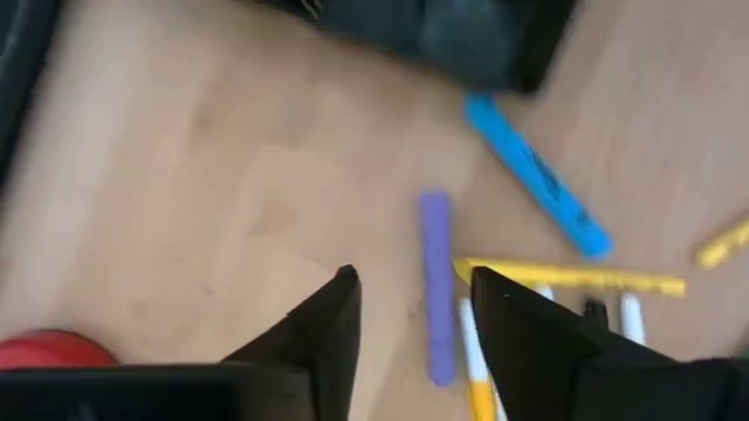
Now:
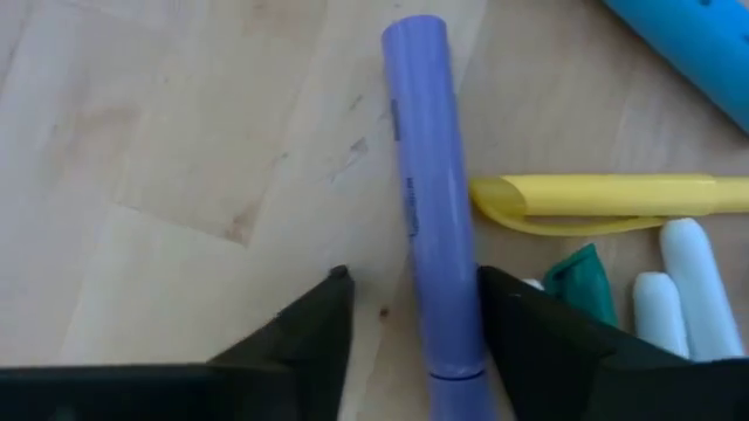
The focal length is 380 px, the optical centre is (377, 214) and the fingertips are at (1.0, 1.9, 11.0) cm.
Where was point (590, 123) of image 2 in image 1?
[510, 235]
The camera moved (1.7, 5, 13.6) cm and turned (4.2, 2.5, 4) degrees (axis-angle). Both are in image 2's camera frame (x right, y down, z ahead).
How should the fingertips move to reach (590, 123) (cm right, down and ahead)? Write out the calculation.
Same point in image 1: (510, 235)
Lens distortion: small
Corrected for the turn = (510, 235) rotated by (-4.2, -2.5, -4) degrees = (494, 254)
Parallax in y = 254 - 123 = 131 px
Pixels from centre = 254 - 214 = 40 px
Depth = (focal length · move down - pixels from centre · move ahead) / parallax = (380 · 5 - 40 · 13.6) / 131 = (1900 - 544) / 131 = 1356 / 131 = 10.4 cm
Right of the camera = (x - centre x) · depth / focal length = (590 - 377) · 10.4 / 380 = 5.8 cm
Down from the camera = (y - centre y) · depth / focal length = (123 - 214) · 10.4 / 380 = -2.5 cm
Offset = (right, down, depth) - fingertips = (5.8, -2.5, 10.4) - (1.0, 1.9, 11.0) = (4.8, -4.4, -0.6) cm
Would closing now pinch that exact spot? no
